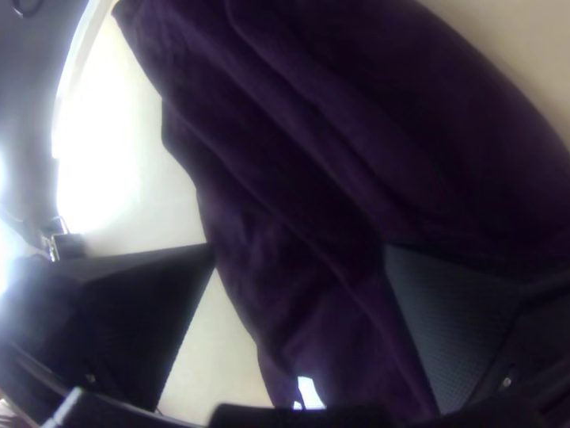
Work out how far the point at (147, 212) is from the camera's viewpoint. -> ~228 millimetres
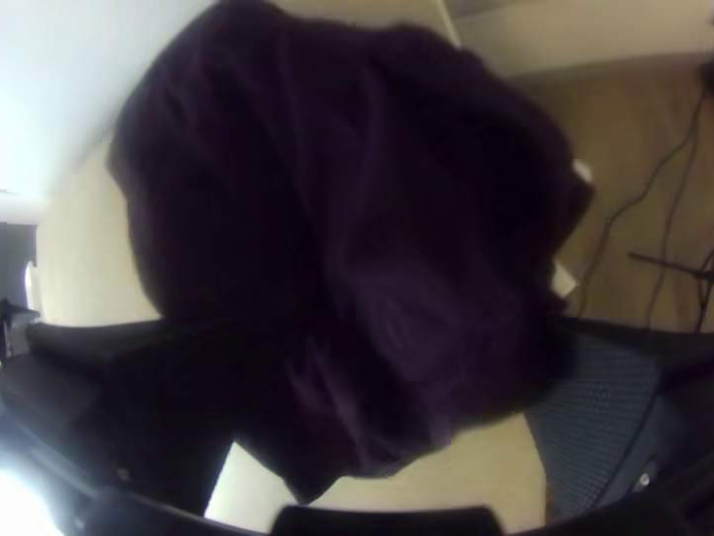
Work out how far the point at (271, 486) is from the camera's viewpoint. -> ~279 millimetres
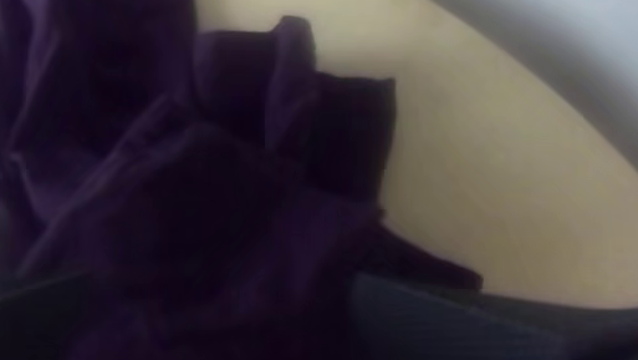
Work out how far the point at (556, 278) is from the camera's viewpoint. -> ~215 millimetres
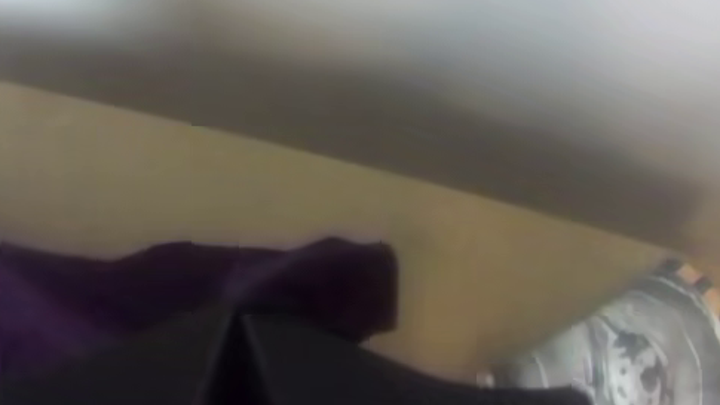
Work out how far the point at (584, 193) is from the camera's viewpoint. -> ~566 millimetres
